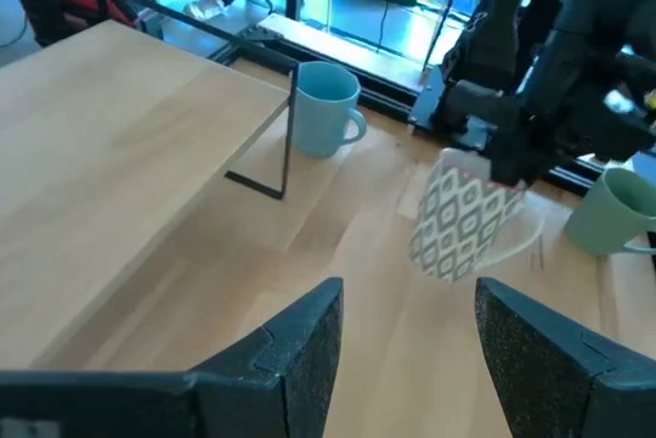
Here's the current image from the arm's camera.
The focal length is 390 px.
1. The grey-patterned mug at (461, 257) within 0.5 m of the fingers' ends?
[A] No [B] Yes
B
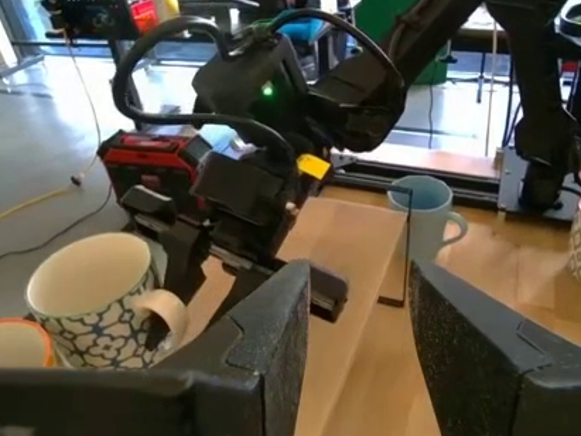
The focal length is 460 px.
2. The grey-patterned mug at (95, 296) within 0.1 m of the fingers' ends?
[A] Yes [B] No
B
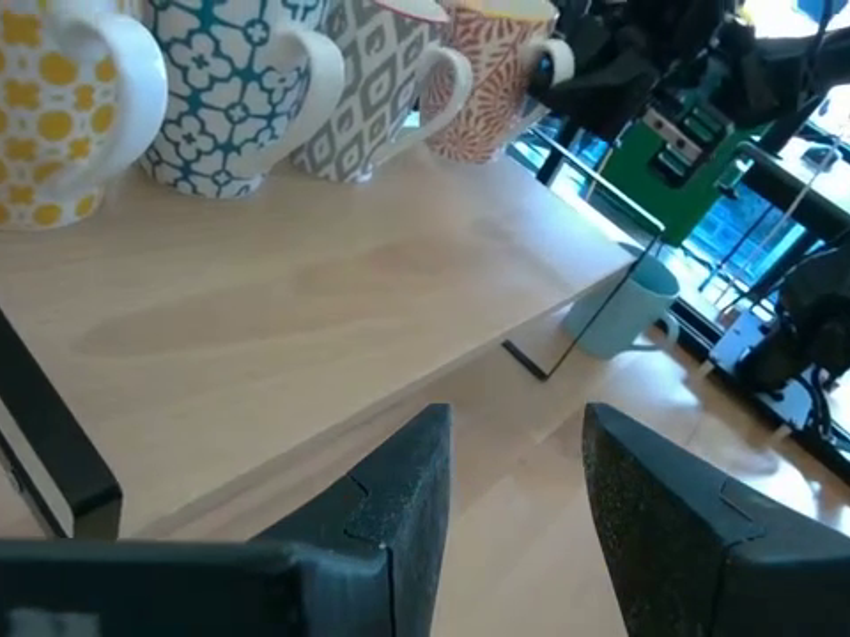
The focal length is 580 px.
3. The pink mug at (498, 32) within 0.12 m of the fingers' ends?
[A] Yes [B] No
B
